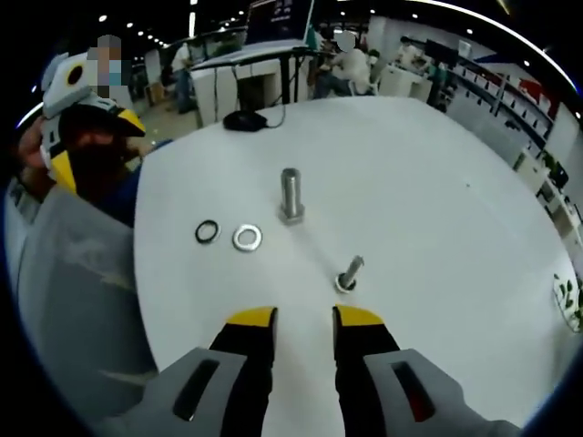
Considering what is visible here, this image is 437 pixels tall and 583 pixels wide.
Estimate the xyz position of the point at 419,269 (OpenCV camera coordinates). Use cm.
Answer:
(14.2, 5.6, 19.1)

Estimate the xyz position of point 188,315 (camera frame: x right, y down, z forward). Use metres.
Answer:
(-0.115, 0.096, 0.160)

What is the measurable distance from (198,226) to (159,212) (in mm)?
87

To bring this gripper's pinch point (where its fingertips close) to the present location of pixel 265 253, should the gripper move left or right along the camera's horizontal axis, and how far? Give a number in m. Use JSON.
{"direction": "left", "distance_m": 0.040}

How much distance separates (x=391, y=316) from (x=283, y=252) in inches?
5.26

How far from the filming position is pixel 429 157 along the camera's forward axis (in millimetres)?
347

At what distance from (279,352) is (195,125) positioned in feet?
9.925

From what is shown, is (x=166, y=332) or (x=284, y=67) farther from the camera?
(x=284, y=67)

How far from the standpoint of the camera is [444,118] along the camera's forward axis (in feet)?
1.928

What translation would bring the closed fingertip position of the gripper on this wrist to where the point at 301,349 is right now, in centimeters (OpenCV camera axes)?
(-0.1, 5.2, 2.2)

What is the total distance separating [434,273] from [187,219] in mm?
327

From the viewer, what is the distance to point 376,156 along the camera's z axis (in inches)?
12.91

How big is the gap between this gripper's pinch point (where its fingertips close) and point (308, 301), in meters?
0.052

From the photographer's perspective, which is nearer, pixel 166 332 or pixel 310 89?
pixel 166 332

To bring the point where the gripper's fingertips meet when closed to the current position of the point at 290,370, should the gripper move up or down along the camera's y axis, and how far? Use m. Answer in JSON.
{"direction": "down", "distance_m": 0.069}

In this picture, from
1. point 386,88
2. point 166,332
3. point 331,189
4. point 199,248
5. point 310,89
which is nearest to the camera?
point 166,332

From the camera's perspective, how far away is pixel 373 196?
26.2cm

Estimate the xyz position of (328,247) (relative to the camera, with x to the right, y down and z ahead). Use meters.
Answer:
(0.033, 0.027, 0.212)

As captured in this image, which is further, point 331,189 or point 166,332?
point 331,189

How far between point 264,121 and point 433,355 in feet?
1.616

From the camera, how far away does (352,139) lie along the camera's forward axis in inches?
14.24

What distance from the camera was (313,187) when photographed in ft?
0.888

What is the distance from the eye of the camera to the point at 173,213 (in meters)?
0.242

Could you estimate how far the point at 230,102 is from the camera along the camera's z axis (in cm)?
159.5

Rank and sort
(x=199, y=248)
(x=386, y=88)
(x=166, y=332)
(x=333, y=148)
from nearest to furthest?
(x=166, y=332), (x=199, y=248), (x=333, y=148), (x=386, y=88)

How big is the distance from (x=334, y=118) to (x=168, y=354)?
546 millimetres

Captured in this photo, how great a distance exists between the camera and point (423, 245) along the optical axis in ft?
0.694
